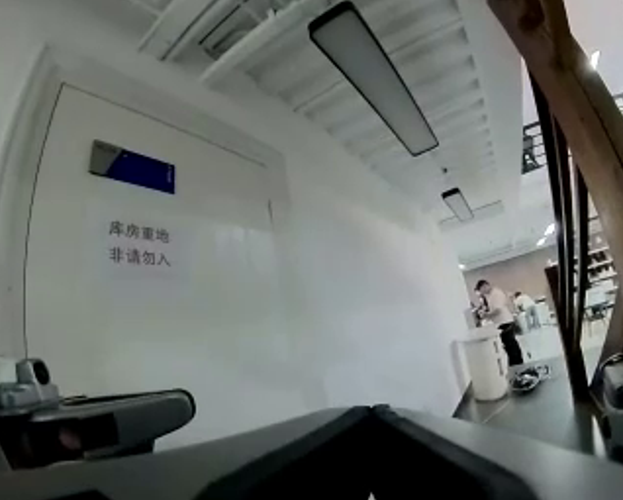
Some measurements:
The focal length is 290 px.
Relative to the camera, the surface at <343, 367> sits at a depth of 1.395 meters.
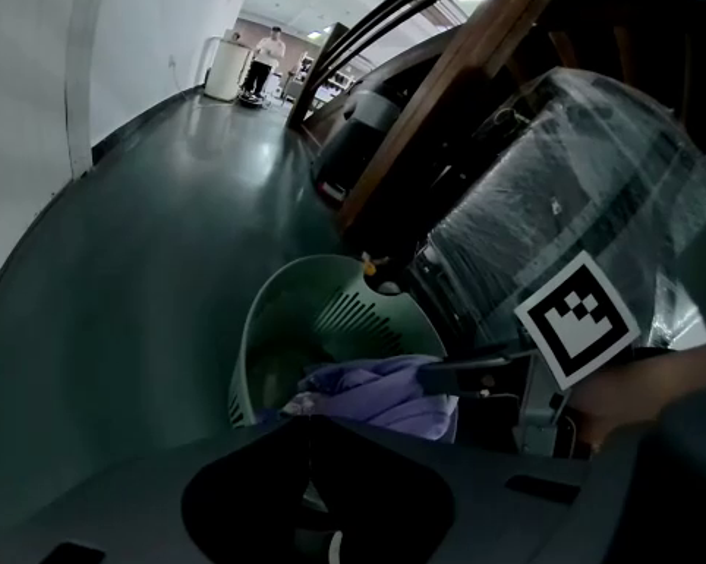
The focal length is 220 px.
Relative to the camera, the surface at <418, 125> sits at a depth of 0.776 meters.
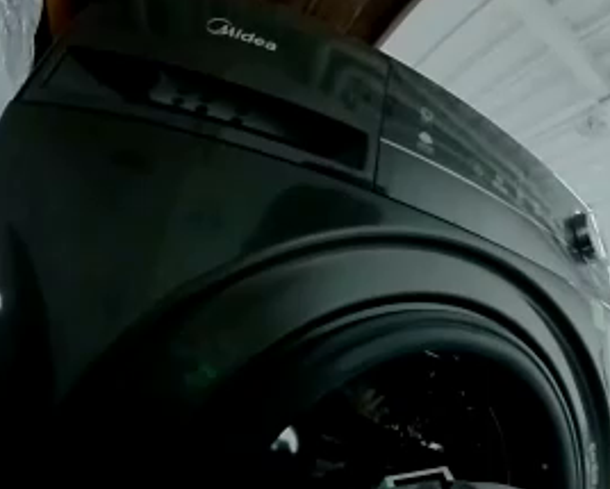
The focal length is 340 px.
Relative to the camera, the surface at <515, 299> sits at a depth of 0.233 meters.
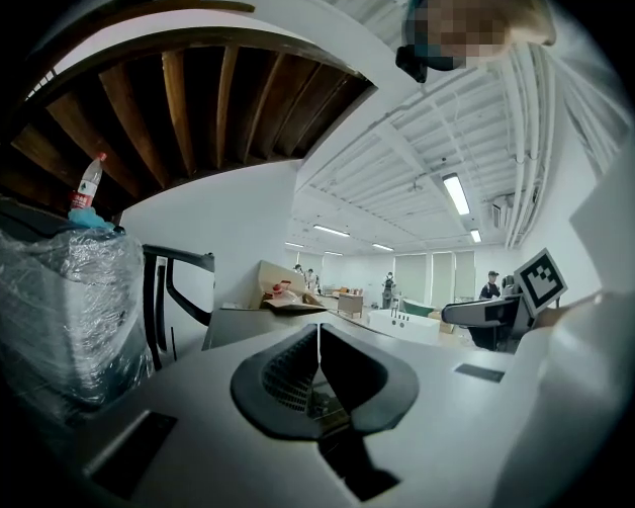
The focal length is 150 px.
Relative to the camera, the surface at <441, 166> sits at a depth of 1.554 meters.
